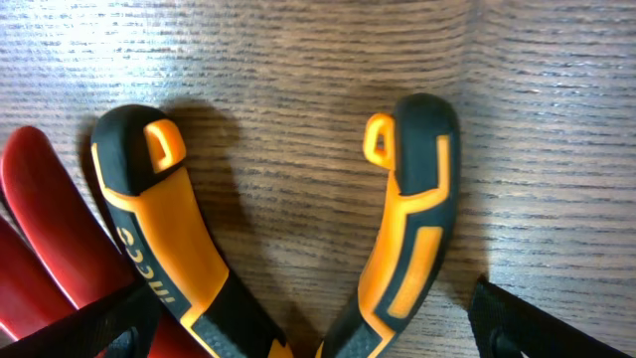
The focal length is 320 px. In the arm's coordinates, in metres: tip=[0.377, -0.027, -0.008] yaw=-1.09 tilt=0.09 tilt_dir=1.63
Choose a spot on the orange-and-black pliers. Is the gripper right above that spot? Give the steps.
Orange-and-black pliers: at (407, 219)
Going straight down, the gripper lands at: (316, 281)
Offset right in the picture ≈ 0.020 m
Offset up in the picture ≈ 0.035 m
Picture right, in the arm's axes = (cos(yaw), sin(yaw)) = (cos(-1.09), sin(-1.09)) = (0.462, -0.887)
Picture up, in the arm's axes = (-sin(yaw), cos(yaw)) = (0.887, 0.462)
Move = offset right · picture right + offset up · picture up = 0.020 · (0.462, -0.887) + 0.035 · (0.887, 0.462) = (0.040, -0.002) m
New position = tip + move = (0.377, -0.027) + (0.040, -0.002) = (0.417, -0.029) m
Distance to move = √(0.040² + (-0.002)²) = 0.040 m
Lined up (within 0.02 m)? 0.040 ≥ 0.02, so no
